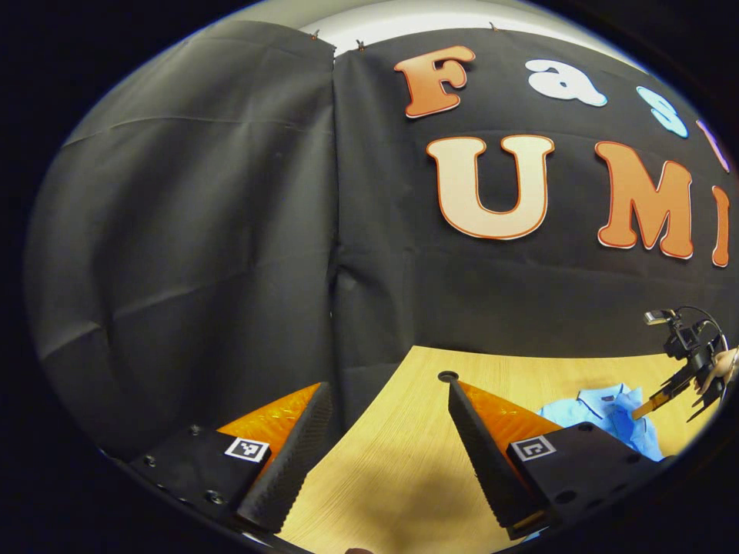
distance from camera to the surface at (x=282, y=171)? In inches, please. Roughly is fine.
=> about 22 inches
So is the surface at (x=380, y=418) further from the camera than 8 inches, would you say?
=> yes
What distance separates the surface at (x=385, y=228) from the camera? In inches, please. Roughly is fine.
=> about 27 inches
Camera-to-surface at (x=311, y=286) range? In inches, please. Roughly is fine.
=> about 25 inches
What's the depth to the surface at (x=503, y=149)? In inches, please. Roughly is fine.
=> about 19 inches
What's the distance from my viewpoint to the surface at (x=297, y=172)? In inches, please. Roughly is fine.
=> about 23 inches
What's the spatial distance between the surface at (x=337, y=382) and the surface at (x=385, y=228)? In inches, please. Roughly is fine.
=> about 22 inches
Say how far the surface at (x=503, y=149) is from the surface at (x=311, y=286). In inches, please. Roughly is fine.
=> about 26 inches
